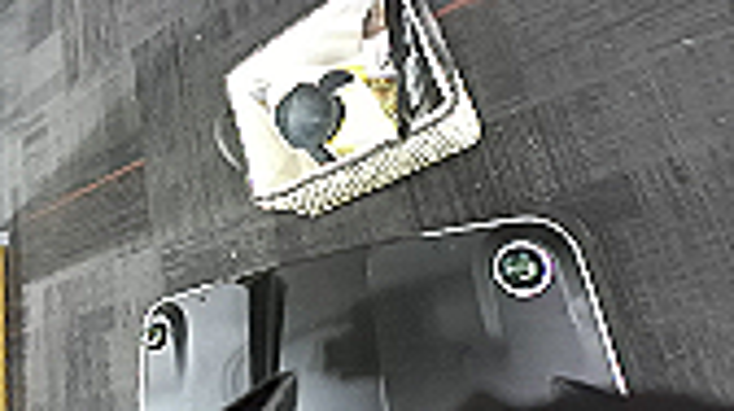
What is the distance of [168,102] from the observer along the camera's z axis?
105.9 cm

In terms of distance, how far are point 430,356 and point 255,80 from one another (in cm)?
60.8

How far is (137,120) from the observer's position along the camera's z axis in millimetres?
1108

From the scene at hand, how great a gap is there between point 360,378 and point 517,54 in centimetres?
59.3

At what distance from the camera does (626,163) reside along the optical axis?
586 mm

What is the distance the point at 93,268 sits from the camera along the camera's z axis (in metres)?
1.128

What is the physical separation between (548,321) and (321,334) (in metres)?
0.285

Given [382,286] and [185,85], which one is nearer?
[382,286]

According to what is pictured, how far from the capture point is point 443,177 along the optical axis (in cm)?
70.7

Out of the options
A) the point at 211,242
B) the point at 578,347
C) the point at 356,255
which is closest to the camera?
the point at 578,347

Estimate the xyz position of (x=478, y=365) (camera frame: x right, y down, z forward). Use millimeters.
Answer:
(127, 163, 398)

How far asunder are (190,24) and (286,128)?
0.715 meters

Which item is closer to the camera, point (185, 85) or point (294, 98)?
point (294, 98)

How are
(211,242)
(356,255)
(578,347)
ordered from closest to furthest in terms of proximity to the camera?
1. (578,347)
2. (356,255)
3. (211,242)

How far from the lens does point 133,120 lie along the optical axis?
3.662 feet

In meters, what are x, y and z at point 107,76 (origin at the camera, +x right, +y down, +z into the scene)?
(-0.787, -0.418, 1.195)

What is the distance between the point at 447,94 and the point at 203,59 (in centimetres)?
75.7

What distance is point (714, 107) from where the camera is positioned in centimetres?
54.4

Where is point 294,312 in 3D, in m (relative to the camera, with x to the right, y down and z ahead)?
(-0.088, 0.148, 0.546)

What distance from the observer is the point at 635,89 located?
1.929 ft

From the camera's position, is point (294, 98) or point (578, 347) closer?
point (578, 347)

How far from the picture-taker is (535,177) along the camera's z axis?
64.0 cm

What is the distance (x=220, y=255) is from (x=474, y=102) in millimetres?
664
